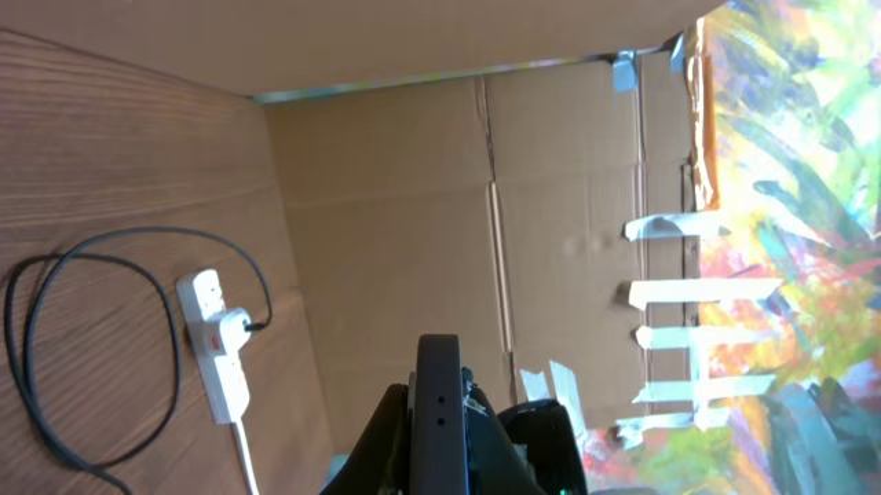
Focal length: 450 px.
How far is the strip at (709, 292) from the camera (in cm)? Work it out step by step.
Actual size ≈ 31.7 cm
Endpoints: (629, 296), (775, 290)
Size in pixels = sqrt((775 - 629)^2 + (296 - 290)^2) = 146 px
Distance = focal length * actual size / size in pixels = 450 * 31.7 / 146 = 97.7 cm
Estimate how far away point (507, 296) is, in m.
0.967
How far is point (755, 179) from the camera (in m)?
0.905
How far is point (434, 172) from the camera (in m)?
0.910
